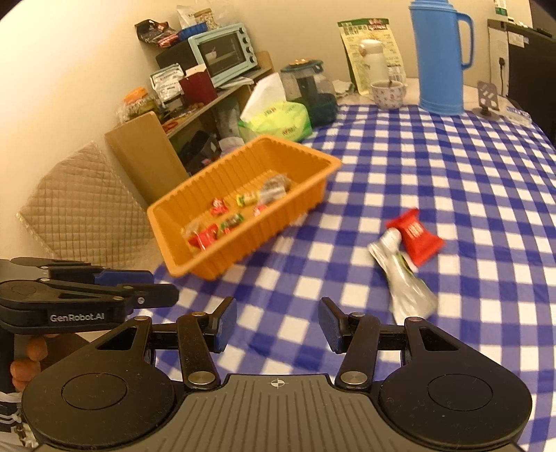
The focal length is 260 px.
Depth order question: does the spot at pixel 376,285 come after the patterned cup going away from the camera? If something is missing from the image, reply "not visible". no
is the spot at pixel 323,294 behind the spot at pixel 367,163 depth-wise no
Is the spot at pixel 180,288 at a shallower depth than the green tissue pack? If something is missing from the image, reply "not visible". yes
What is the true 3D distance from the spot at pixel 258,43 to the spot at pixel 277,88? about 103.3 cm
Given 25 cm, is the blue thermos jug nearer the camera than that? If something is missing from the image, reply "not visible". no
